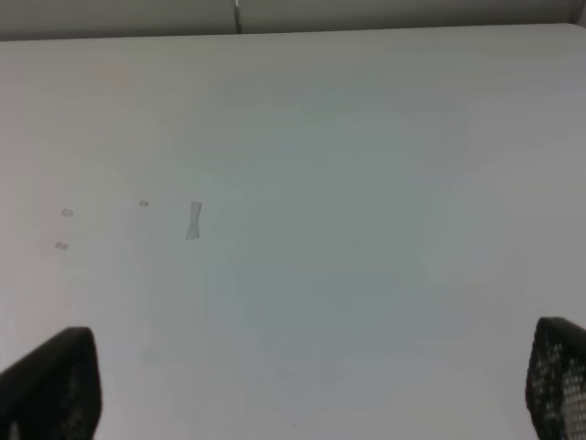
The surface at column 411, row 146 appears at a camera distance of 50.6 cm.
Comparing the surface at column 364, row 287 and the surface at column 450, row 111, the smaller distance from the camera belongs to the surface at column 364, row 287.
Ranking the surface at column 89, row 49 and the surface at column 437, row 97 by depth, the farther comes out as the surface at column 89, row 49.
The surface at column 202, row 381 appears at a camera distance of 36.3 cm.
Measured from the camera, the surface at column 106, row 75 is 59.7 cm away.
